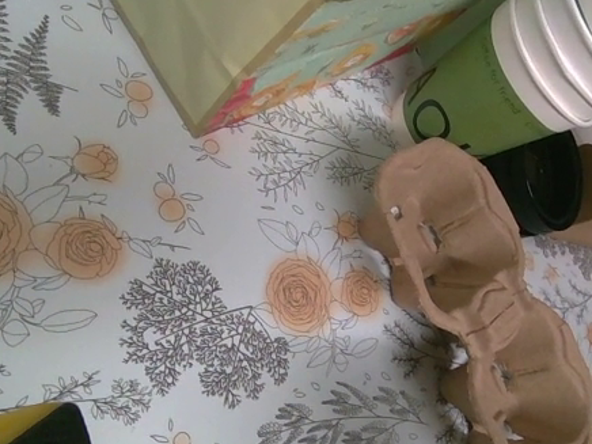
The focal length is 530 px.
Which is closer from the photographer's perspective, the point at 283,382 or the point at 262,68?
the point at 262,68

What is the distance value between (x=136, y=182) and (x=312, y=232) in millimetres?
98

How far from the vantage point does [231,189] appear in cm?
27.4

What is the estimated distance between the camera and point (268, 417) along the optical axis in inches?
9.73

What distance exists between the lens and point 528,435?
314 millimetres

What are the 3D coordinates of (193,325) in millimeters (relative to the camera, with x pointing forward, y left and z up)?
(242, 46, -47)

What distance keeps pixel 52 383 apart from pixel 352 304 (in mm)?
153

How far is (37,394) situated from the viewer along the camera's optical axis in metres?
0.201

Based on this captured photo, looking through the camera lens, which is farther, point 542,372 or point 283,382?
point 542,372

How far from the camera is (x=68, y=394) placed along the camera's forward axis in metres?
0.207

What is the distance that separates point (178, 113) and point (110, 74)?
0.035 m

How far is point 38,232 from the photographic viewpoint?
21.9 centimetres

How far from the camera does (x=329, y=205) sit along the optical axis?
1.007 feet

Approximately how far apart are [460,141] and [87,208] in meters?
0.215

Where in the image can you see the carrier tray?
(492, 355)

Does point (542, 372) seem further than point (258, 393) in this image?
Yes

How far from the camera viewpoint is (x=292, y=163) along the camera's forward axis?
301mm

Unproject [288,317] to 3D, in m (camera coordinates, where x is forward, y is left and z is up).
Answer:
(0.270, 0.003, -0.048)
